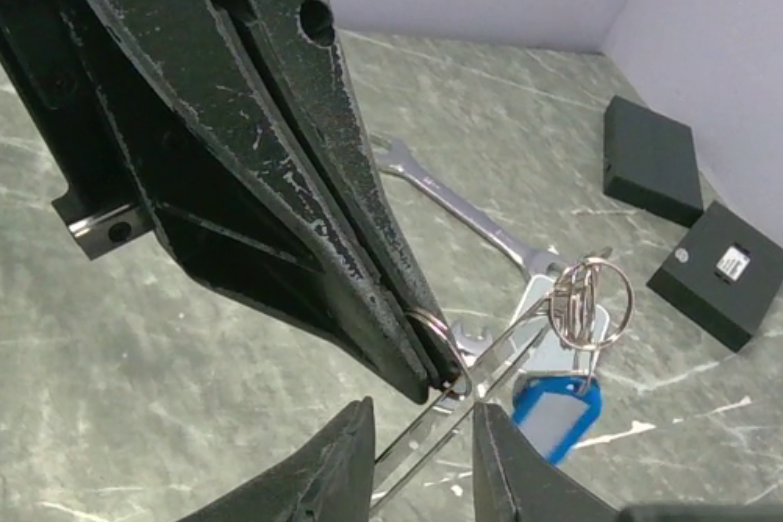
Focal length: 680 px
**Question:** The wrench @ (x=538, y=260): still ahead of the fingertips after they advance 6 inches in the direction they face?
**Answer:** yep

**Question:** Which side of the fingers is the wrench @ (x=538, y=260) on, and how far over, in inches?
**Answer:** 3.1 inches right

